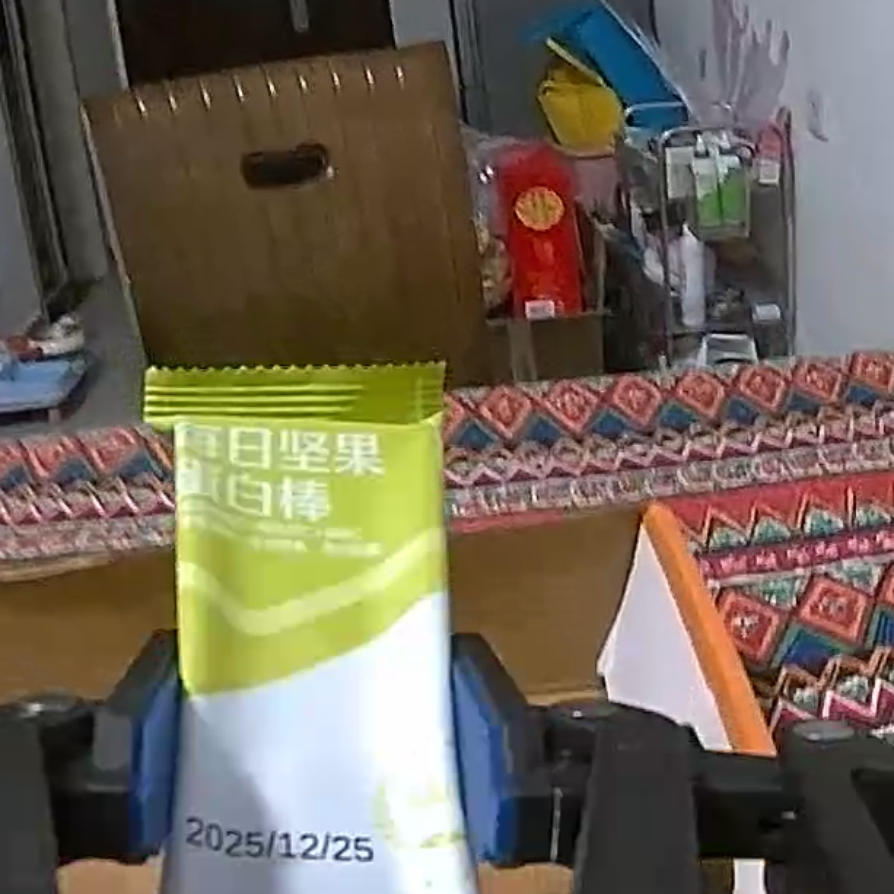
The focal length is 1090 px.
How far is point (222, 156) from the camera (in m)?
1.08
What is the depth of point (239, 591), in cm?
12.8
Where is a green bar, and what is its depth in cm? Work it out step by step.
Pixel: (309, 562)
Edge pixels: (178, 663), (449, 658)
Size in pixels = √((449 - 178)² + (663 - 658)²) = 271 px
Physical size ≈ 3.1 cm
Depth = focal length × physical size / size in pixels = 1090 × 3.1 / 271 = 12.5 cm
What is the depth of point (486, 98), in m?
2.81
